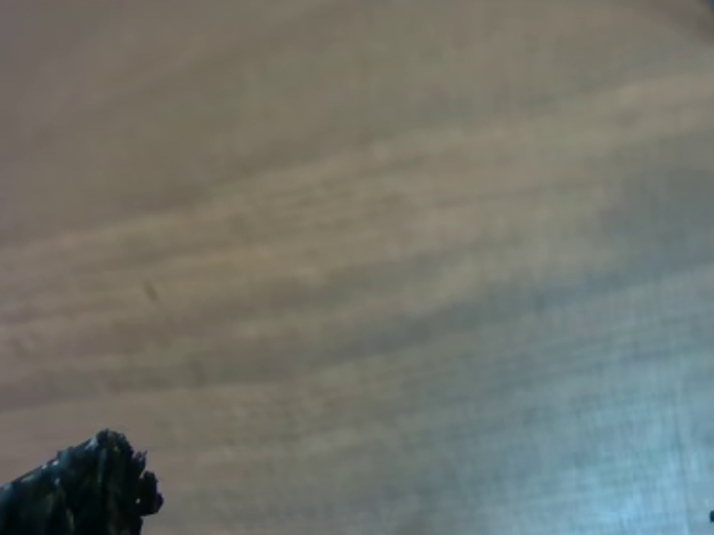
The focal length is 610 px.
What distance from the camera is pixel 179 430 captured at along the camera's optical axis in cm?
21.3

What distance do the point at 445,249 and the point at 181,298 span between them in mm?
107

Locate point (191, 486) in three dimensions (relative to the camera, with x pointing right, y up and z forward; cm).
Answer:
(-5.0, -6.7, 19.9)

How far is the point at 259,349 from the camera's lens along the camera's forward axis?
8.46 inches

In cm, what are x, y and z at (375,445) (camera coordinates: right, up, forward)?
(0.6, -5.0, 17.6)

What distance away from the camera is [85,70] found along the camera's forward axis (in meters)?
0.389

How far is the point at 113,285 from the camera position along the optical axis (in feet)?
0.880

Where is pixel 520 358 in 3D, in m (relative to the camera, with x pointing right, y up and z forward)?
(0.046, -0.026, 0.168)

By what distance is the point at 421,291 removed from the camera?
19.6cm

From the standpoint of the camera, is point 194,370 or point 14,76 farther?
point 14,76

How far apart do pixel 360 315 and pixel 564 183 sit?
0.079 m

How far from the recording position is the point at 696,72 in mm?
188

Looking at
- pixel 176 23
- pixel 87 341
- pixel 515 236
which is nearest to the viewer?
pixel 515 236

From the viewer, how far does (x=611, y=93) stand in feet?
0.655

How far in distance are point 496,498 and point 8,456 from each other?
18.4 cm

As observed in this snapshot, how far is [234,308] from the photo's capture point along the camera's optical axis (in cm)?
23.0

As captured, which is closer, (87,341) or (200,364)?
(200,364)

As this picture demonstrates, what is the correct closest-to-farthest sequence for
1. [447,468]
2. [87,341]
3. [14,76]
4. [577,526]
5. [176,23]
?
[577,526] → [447,468] → [87,341] → [176,23] → [14,76]

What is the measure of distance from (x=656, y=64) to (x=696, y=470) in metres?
0.136

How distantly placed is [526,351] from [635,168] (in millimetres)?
69

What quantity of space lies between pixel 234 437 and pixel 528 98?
0.504 feet

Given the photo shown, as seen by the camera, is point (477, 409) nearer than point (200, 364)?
Yes

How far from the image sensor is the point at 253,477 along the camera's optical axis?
0.624 ft
